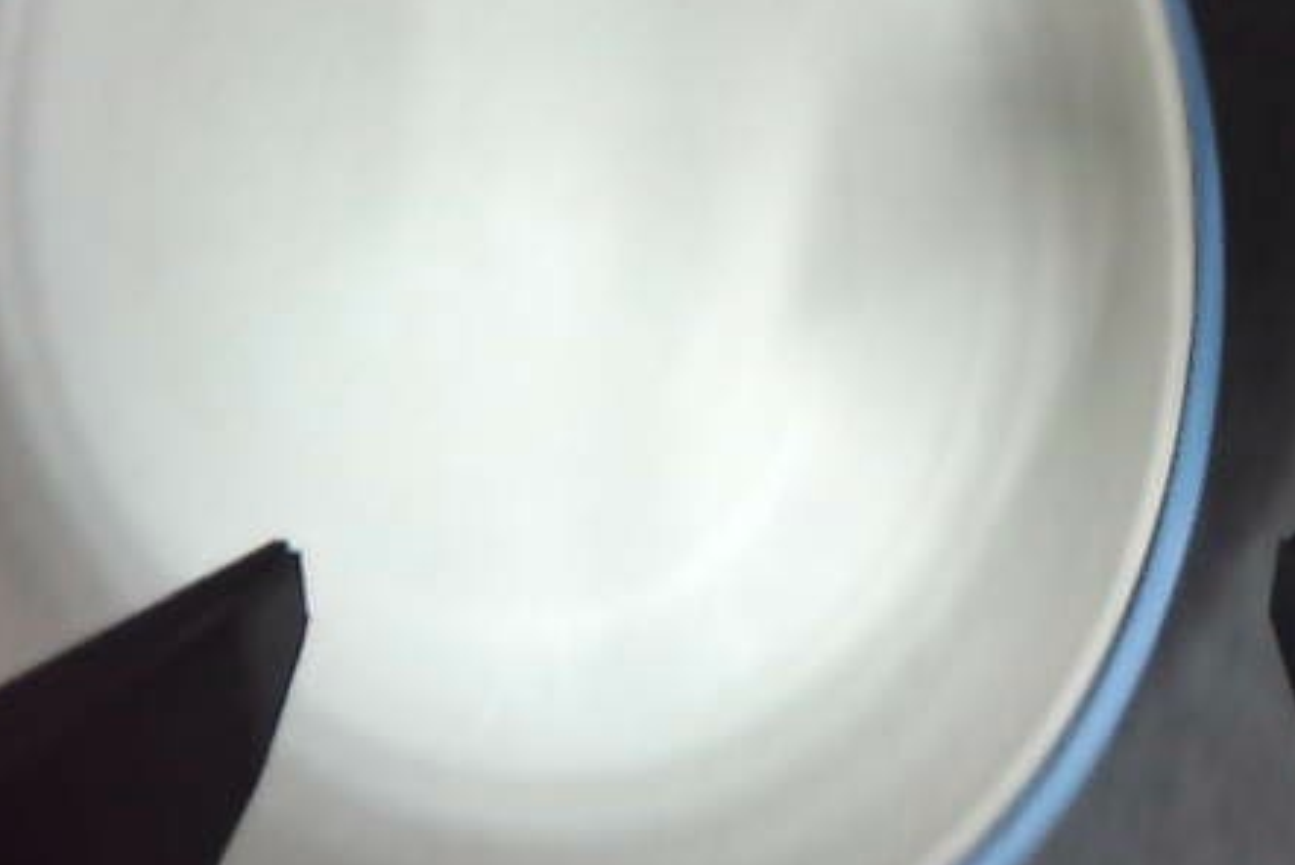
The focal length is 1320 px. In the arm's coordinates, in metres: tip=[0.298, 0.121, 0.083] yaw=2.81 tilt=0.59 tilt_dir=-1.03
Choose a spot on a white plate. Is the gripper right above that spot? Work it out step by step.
White plate: at (534, 212)
Where the gripper would land: (969, 498)
Gap right in the image ≈ -0.065 m
Gap up in the image ≈ 0.036 m
Image right, in the arm's axes = (cos(yaw), sin(yaw)) = (cos(2.81), sin(2.81)) = (-0.946, 0.326)
Image up, in the arm's axes = (-sin(yaw), cos(yaw)) = (-0.326, -0.946)
Move = gap right * image right + gap up * image up = -0.065 * (-0.946, 0.326) + 0.036 * (-0.326, -0.946) = (0.050, -0.055) m
New position = tip + move = (0.298, 0.121) + (0.050, -0.055) = (0.348, 0.066) m
Length of the move = sqrt(0.050^2 + (-0.055)^2) = 0.074 m
Lined up (within 0.02 m)? 0.074 >= 0.02, so no
